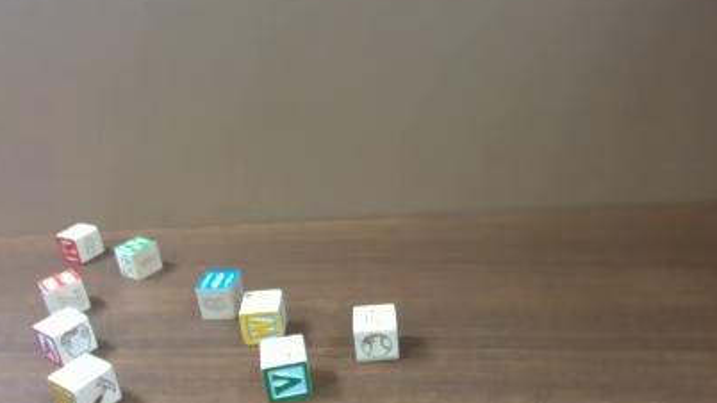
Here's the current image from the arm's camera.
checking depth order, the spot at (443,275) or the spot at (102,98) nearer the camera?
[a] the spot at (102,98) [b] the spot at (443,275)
[b] the spot at (443,275)

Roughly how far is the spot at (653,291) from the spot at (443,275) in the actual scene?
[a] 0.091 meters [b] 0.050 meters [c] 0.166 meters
[c] 0.166 meters

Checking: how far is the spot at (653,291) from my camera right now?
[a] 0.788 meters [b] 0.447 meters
[b] 0.447 meters

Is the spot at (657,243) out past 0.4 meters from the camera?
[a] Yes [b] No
[a] Yes

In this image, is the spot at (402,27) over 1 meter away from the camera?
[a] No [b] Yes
[a] No

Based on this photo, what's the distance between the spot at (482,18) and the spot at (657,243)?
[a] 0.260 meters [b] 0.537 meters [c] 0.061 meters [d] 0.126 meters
[a] 0.260 meters

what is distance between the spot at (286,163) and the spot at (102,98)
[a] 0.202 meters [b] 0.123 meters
[a] 0.202 meters

